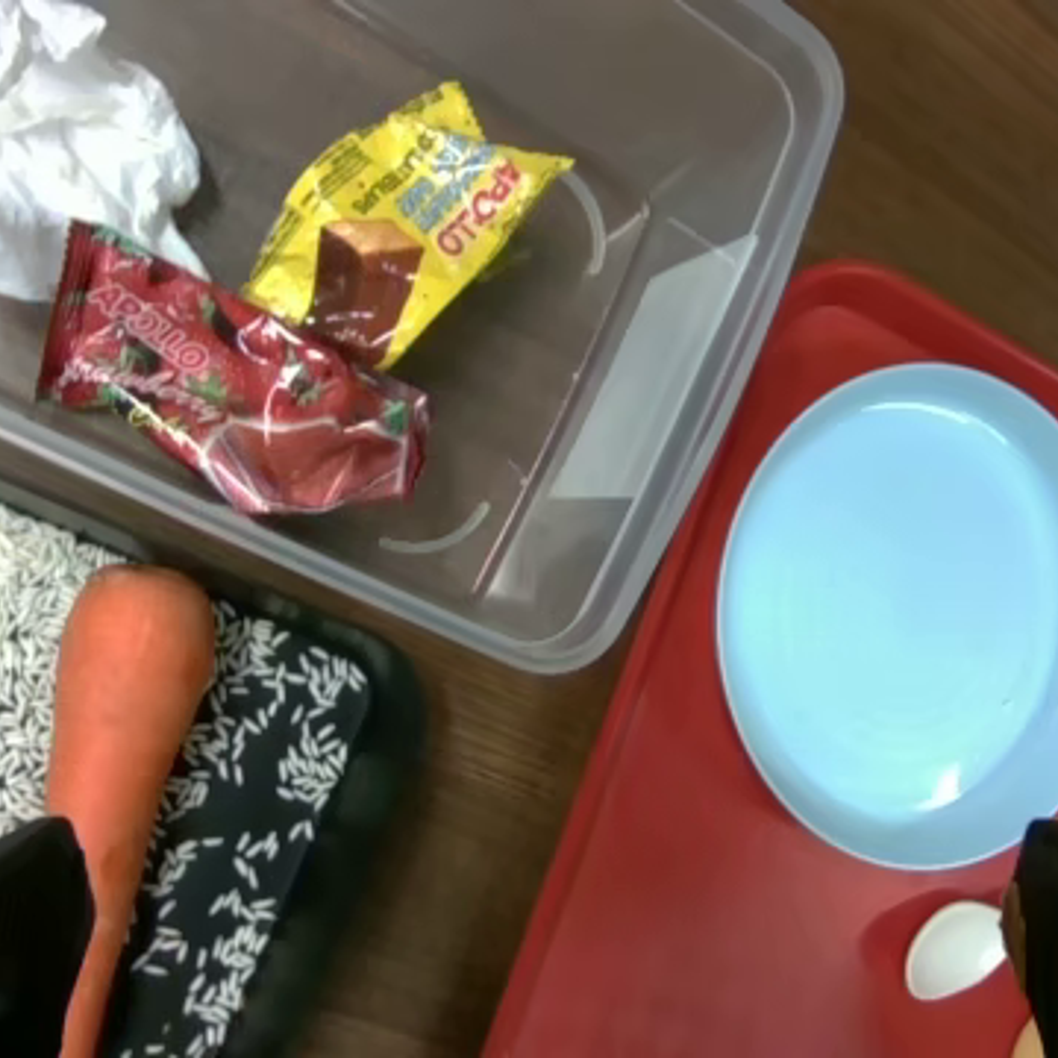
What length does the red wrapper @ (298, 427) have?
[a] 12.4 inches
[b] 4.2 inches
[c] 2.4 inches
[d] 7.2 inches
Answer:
b
